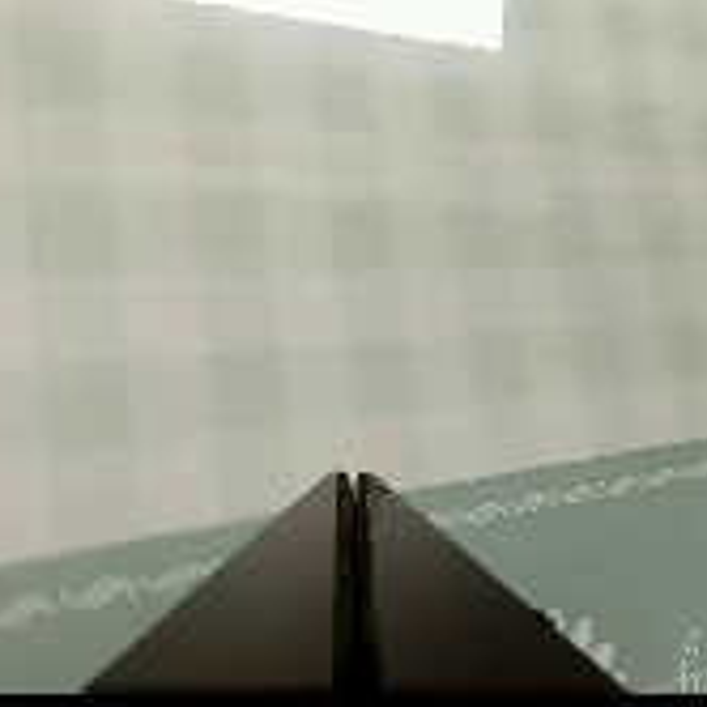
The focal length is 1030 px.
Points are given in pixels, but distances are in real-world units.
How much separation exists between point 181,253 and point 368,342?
0.11 metres

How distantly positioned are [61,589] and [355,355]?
18.3cm

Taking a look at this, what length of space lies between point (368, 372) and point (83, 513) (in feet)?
0.53

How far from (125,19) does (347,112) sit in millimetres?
125

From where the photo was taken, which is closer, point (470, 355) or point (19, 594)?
point (19, 594)

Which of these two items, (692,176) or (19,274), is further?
(692,176)

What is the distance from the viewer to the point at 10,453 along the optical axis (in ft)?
1.40

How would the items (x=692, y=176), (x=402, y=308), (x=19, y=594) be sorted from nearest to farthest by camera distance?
(x=19, y=594), (x=402, y=308), (x=692, y=176)

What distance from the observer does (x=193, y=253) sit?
1.604 ft

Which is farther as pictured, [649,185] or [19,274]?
[649,185]

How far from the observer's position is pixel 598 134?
654 millimetres

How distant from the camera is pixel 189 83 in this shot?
1.663 ft

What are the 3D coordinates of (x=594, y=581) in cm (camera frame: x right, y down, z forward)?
(13.4, 12.7, 56.6)

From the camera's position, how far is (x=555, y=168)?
0.63 m

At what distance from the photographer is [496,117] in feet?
2.00

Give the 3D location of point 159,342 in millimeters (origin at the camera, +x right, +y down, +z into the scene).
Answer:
(-89, -5, 470)

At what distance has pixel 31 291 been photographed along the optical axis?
1.461ft

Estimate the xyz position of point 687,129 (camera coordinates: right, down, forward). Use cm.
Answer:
(23.0, -15.4, 70.0)

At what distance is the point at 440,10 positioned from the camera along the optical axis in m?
0.61

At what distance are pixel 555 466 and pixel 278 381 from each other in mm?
175

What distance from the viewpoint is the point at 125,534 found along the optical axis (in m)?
0.44

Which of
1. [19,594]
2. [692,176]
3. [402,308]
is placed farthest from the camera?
[692,176]

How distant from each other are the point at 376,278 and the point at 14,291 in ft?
0.61
